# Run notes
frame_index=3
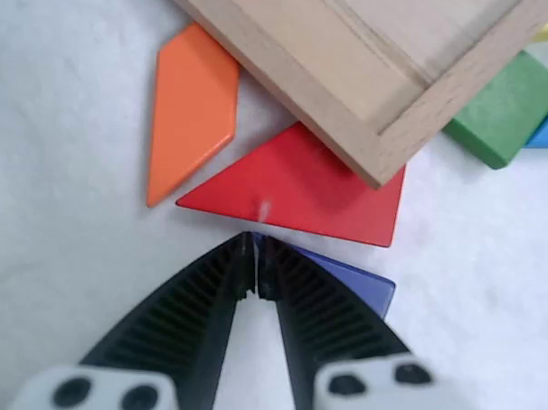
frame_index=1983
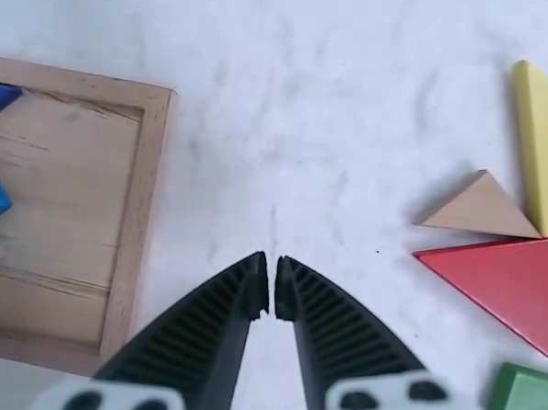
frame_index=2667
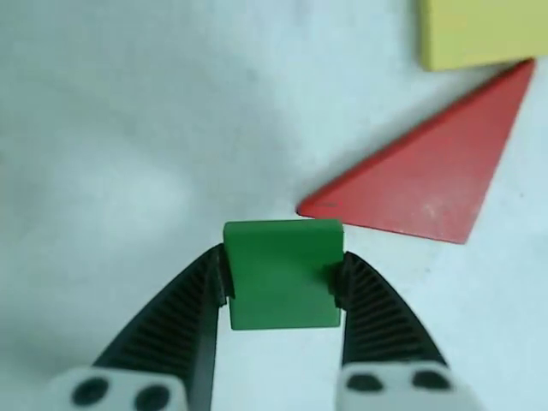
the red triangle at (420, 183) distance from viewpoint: 148 mm.
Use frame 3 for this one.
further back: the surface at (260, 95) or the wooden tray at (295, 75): The surface at (260, 95).
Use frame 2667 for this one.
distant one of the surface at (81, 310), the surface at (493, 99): The surface at (81, 310).
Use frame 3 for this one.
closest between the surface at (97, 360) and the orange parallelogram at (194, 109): The surface at (97, 360).
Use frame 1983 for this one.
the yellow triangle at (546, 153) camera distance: 156 mm.
